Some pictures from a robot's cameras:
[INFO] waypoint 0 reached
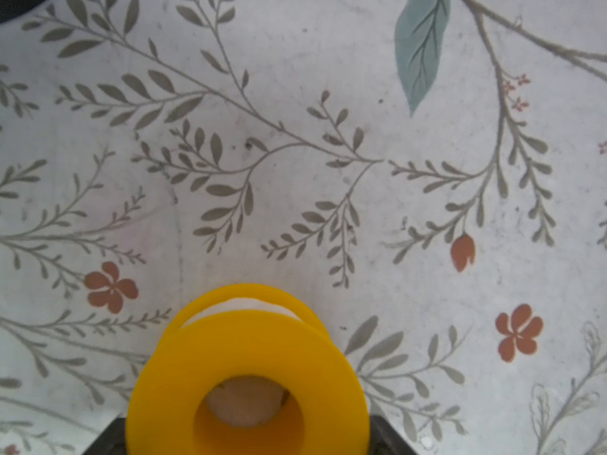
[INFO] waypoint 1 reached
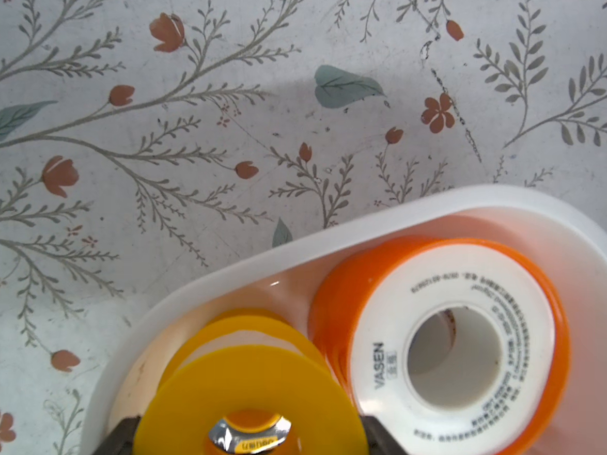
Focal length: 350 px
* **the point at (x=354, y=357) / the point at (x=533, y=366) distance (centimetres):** 5.7
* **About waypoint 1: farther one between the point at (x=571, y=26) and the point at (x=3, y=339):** point at (x=571, y=26)
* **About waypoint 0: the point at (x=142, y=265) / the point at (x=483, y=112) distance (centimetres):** 11.0
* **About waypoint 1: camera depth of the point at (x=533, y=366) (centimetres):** 11.7
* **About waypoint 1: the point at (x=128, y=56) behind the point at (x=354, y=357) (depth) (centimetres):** 3.6
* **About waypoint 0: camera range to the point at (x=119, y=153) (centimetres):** 9.4
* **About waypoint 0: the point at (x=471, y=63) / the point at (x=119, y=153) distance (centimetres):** 10.5
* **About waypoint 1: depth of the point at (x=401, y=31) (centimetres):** 16.7
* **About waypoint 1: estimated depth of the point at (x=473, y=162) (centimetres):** 17.1
